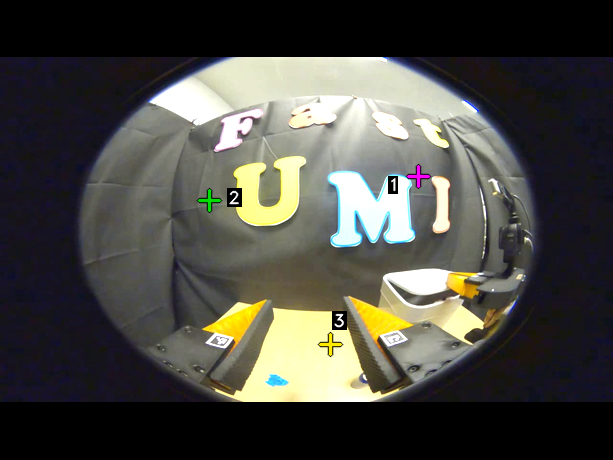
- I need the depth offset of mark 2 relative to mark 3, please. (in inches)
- 10.1 in
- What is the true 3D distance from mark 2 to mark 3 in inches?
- 36.8 in
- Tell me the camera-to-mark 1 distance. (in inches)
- 22.0 in
